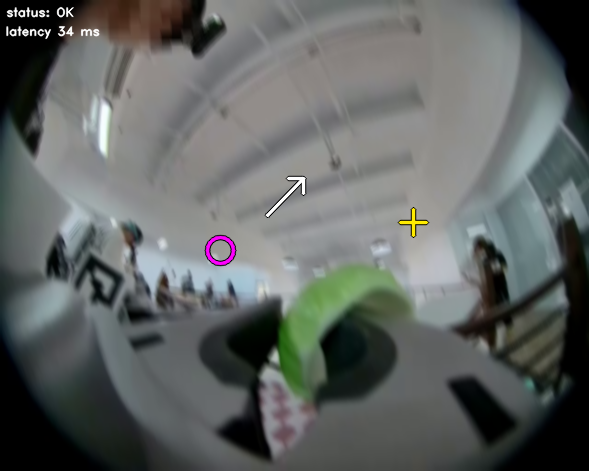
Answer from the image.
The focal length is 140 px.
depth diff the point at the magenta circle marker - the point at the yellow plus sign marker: 1.16 m
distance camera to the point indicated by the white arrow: 3.32 m
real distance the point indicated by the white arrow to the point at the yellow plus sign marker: 3.74 m
